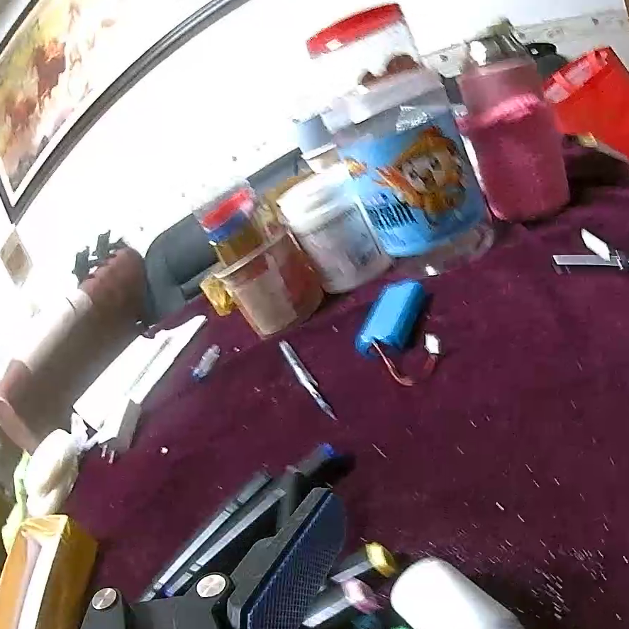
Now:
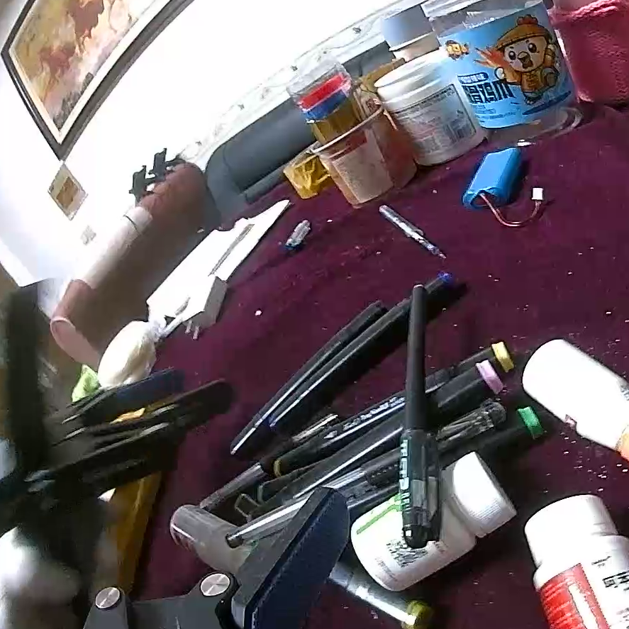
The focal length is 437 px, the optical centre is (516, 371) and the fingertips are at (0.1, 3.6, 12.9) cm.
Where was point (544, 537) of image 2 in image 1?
out of view
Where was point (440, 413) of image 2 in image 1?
out of view
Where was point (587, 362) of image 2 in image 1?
[463, 593]
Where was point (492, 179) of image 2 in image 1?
[389, 321]
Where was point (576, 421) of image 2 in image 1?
out of view
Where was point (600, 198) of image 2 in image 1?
[506, 346]
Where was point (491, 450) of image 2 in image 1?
out of view
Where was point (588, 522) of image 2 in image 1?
out of view
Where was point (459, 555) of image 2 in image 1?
out of view
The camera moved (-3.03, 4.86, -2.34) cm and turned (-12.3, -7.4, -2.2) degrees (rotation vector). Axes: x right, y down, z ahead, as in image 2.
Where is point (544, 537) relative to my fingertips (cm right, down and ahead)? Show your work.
Same point in image 1: out of view, so can't triangulate
Estimated depth: about 13.3 cm
Right of the camera: about 0.9 cm
Down from the camera: about 5.3 cm
Offset = (right, down, depth) - fingertips = (0.9, 5.3, 13.3) - (0.1, 3.6, 12.9) = (0.8, 1.7, 0.4) cm
If I closed now, would that point be between the fingertips? maybe
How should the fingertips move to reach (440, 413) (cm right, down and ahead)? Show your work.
Same point in image 1: out of view, so can't triangulate
Estimated depth: about 18.3 cm
Right of the camera = (x - centre x) * depth / focal length = (440 - 516) * 18.3 / 437 = -3.2 cm
Down from the camera = (y - centre y) * depth / focal length = (413 - 371) * 18.3 / 437 = 1.8 cm
Offset = (right, down, depth) - fingertips = (-3.2, 1.8, 18.3) - (0.1, 3.6, 12.9) = (-3.3, -1.8, 5.4) cm
If I closed now, would that point be between the fingertips? no
